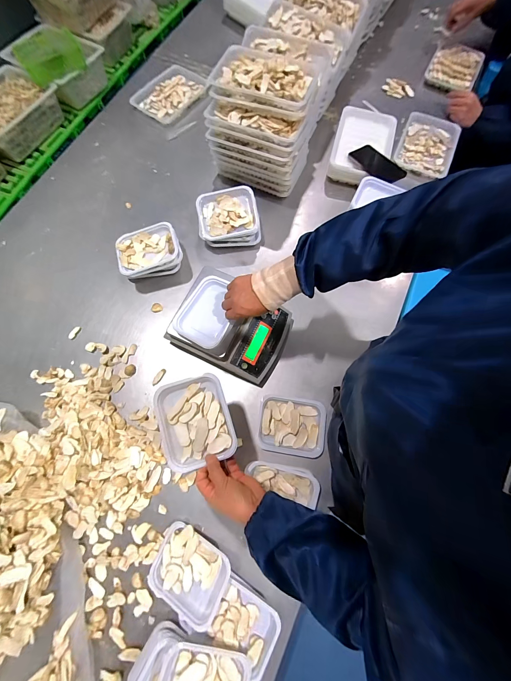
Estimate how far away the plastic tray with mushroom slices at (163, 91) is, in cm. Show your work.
Edges: (146, 115), (194, 72)
True span: about 21.2 cm
Span in the image = sqrt((194 - 146)^2 + (115 - 72)^2) = 64 px
Focal length: about 270 px
Distance from the camera = focal length * true span / span in the image = 270 * 21.2 / 64 = 89.4 cm
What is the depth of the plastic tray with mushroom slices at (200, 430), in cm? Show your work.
Edges: (179, 381), (204, 466)
True span: about 15.3 cm
Span in the image = sqrt((204 - 179)^2 + (466 - 381)^2) = 89 px
Distance from the camera = focal length * true span / span in the image = 270 * 15.3 / 89 = 46.4 cm
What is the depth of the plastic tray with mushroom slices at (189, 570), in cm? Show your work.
Edges: (216, 547), (183, 627)
True span: about 16.1 cm
Span in the image = sqrt((216 - 183)^2 + (627 - 547)^2) = 87 px
Distance from the camera = focal length * true span / span in the image = 270 * 16.1 / 87 = 50.0 cm
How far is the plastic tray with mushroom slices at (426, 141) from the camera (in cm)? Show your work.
Edges: (436, 117), (417, 175)
True span: about 19.2 cm
Span in the image = sqrt((436 - 417)^2 + (175 - 117)^2) = 61 px
Distance from the camera = focal length * true span / span in the image = 270 * 19.2 / 61 = 85.0 cm
